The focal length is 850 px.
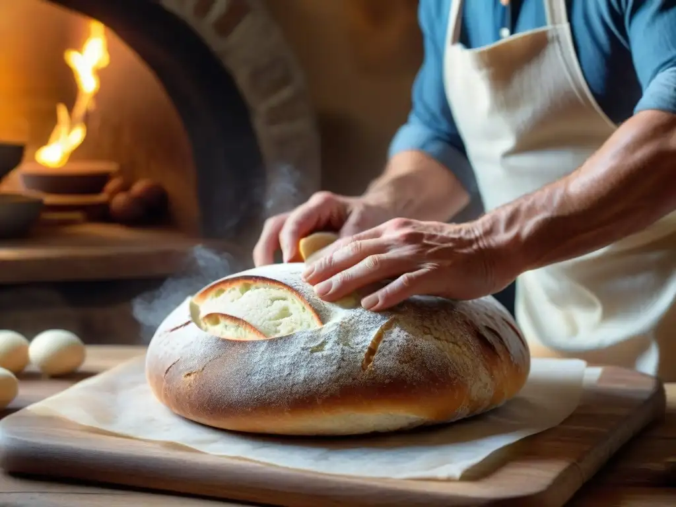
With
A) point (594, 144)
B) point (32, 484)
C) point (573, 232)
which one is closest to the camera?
point (32, 484)

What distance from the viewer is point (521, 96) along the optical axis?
137 centimetres

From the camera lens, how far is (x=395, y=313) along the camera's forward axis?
97cm

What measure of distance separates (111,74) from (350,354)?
2.39 m

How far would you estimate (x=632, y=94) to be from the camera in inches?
50.6

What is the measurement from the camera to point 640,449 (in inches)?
38.4

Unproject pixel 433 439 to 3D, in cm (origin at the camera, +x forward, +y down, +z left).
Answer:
(91, 20, -10)

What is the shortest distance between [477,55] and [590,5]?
0.67 ft

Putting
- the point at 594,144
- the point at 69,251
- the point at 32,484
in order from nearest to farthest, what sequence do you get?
the point at 32,484 → the point at 594,144 → the point at 69,251

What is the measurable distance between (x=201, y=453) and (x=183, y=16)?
6.06 ft

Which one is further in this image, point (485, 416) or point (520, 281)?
point (520, 281)

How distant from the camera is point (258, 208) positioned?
268 centimetres

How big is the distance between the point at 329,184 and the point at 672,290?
1453 millimetres

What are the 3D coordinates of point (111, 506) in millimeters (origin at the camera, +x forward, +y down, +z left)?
(806, 239, 215)

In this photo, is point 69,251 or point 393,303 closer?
point 393,303

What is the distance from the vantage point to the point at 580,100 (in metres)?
1.30

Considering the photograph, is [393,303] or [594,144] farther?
[594,144]

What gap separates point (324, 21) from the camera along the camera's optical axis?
2592 millimetres

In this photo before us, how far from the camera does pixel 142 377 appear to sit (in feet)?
3.85

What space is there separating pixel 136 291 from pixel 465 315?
175 cm

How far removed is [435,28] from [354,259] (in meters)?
0.70

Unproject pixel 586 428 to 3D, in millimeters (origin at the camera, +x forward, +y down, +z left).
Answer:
(956, 196, -279)

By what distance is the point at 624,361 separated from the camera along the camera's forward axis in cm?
134
